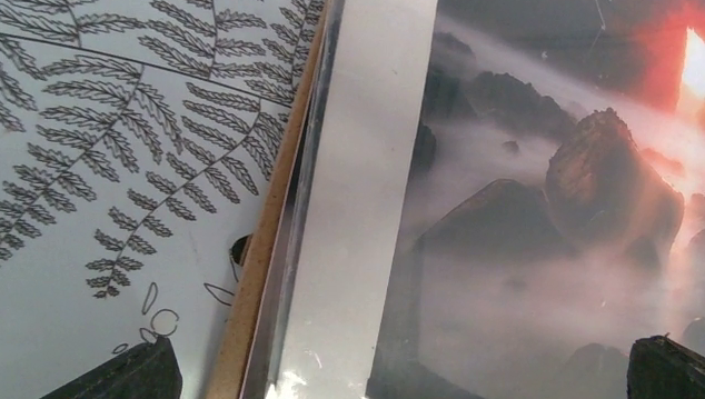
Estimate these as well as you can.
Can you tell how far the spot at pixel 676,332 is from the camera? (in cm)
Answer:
18.6 cm.
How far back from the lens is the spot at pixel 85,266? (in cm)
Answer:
10.2 cm.
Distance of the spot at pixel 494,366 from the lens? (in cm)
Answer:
14.7 cm.
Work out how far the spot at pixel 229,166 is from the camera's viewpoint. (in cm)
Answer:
11.2 cm.
